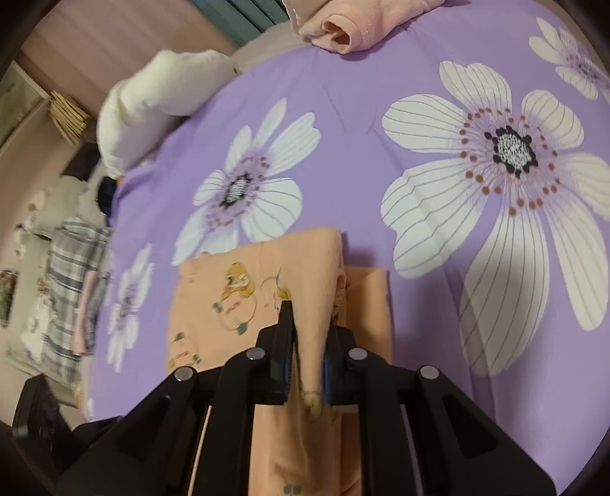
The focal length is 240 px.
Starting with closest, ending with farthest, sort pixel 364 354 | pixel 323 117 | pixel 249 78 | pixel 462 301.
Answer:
pixel 364 354 → pixel 462 301 → pixel 323 117 → pixel 249 78

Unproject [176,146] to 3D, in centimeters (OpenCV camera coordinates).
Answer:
(-26.9, -21.3, 40.0)

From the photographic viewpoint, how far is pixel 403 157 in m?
0.156

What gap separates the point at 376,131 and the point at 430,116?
0.051 metres

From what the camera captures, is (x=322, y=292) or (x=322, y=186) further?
(x=322, y=186)

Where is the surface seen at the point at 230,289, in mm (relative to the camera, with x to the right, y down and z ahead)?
(-54, 29, 163)

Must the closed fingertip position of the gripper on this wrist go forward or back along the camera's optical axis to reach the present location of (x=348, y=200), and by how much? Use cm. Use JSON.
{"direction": "forward", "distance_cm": 4.3}

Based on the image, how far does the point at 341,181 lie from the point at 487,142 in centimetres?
12.5

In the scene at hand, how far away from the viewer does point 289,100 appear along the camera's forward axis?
0.878 feet

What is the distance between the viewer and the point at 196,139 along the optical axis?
1.240 ft

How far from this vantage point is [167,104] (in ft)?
1.012

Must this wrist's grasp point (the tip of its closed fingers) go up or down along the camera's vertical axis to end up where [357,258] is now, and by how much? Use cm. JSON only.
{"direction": "up", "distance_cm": 3.0}

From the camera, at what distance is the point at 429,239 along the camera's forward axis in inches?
4.90

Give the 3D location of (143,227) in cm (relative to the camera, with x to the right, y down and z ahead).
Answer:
(-36.8, -5.0, 44.0)

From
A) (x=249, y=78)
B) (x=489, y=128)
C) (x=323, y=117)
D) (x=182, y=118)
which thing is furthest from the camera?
(x=182, y=118)

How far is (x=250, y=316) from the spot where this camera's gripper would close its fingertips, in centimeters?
4.2

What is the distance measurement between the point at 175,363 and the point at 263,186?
0.647 feet

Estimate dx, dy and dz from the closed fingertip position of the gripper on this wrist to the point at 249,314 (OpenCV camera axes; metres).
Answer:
(-0.038, 0.006, 0.017)

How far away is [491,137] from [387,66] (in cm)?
14.8

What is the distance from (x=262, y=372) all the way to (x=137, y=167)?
2.012ft

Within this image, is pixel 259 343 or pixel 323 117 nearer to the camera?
pixel 259 343

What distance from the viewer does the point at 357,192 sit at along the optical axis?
170 millimetres

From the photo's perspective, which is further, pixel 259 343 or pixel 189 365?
pixel 189 365

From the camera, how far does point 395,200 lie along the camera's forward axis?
0.485 ft

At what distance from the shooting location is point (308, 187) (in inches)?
8.08

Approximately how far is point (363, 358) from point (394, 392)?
19mm

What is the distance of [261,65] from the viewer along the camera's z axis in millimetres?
315
